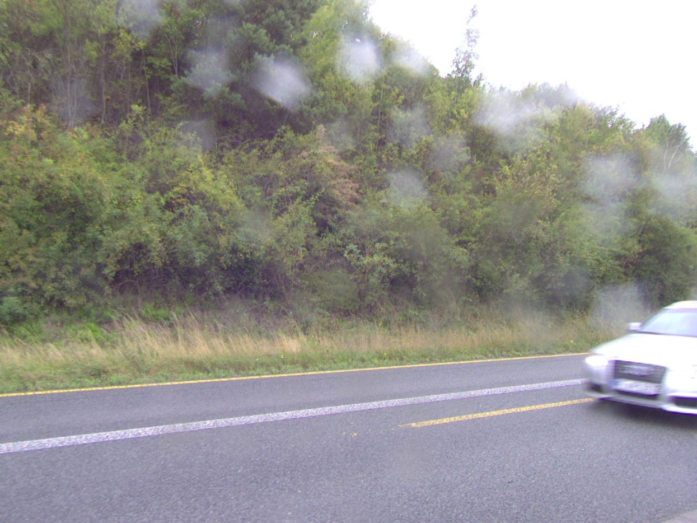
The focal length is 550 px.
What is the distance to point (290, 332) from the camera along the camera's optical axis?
1302 cm

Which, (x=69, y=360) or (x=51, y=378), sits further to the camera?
(x=69, y=360)

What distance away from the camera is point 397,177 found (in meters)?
22.8

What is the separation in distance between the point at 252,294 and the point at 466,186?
1311cm

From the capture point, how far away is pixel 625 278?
2505cm

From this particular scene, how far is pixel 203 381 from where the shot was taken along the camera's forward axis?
810cm

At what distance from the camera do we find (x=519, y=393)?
8.38 metres

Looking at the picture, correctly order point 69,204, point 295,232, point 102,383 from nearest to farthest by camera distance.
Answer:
1. point 102,383
2. point 69,204
3. point 295,232

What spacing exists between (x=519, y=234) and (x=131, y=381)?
1559 cm

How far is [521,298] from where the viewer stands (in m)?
20.8

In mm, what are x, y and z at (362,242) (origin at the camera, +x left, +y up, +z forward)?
(-374, 531, 16577)

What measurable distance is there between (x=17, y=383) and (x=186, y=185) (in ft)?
26.6

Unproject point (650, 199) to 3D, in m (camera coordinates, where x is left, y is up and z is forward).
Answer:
(-13.32, 2.59, 26.80)

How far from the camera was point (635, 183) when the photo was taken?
27.0m

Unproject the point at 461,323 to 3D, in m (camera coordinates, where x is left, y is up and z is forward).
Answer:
(-3.29, -1.79, 16.91)

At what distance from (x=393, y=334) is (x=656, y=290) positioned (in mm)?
19598

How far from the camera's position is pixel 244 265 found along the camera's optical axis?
13.7m

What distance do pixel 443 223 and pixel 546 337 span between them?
18.0ft

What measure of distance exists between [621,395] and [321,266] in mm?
9725

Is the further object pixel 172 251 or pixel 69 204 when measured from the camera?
pixel 172 251

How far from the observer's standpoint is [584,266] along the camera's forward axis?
2219cm

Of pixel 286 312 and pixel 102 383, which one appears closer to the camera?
pixel 102 383

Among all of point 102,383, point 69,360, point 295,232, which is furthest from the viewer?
point 295,232
